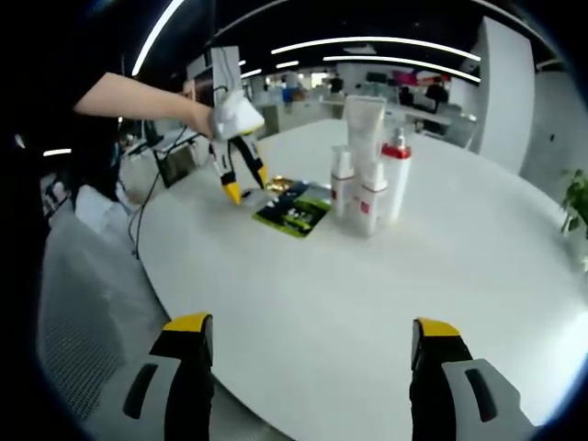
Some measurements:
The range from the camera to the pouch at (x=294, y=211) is 337 mm.
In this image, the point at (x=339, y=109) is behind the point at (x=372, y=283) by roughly 2140 mm.
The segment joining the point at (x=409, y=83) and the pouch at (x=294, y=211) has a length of 4187 mm.
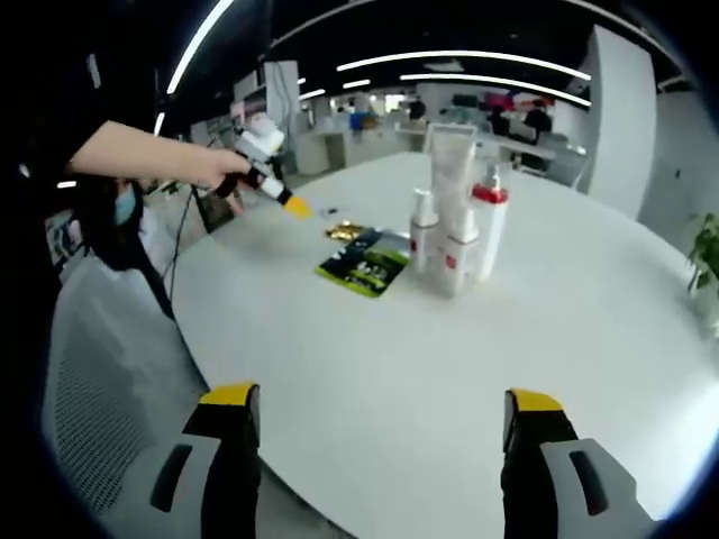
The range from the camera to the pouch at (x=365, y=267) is 336 mm.
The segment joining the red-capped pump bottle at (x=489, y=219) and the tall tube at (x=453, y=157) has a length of 79 mm.
